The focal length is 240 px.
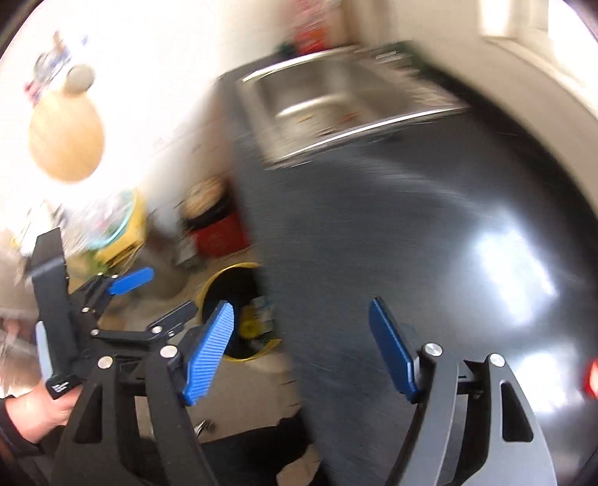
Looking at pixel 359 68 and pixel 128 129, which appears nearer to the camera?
pixel 359 68

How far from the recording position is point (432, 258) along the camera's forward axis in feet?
0.741

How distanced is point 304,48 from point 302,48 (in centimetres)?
1.1

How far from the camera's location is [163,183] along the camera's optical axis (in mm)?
1028

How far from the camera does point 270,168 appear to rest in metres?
0.351

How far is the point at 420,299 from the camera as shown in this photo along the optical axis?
210mm

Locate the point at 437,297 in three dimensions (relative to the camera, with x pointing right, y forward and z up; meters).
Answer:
(0.140, 0.206, -0.055)

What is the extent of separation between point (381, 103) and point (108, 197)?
1084 mm

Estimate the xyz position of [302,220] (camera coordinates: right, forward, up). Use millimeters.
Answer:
(4, 289, 28)

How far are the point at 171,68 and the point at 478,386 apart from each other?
3.516 ft

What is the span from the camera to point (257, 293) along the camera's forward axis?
0.721m

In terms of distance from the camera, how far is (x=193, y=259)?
1.128 m

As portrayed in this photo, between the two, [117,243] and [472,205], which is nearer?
[472,205]

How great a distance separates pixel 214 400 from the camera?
0.871 m

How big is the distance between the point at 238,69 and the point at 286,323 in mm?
888

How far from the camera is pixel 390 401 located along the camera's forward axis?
0.172 m

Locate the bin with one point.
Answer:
(224,279)

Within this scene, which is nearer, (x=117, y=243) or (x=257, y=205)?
(x=257, y=205)

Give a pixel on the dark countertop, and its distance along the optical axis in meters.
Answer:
(378, 223), 0.261 meters
